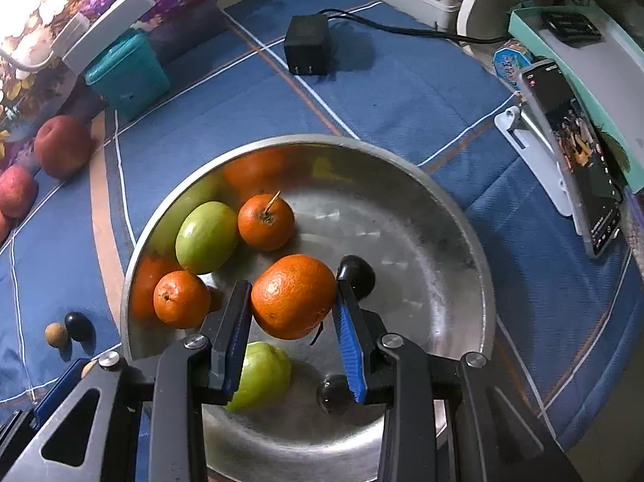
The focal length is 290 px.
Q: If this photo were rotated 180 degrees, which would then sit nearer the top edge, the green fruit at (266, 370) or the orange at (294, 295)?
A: The green fruit
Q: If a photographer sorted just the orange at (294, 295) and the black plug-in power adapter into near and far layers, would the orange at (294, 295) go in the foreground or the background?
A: The foreground
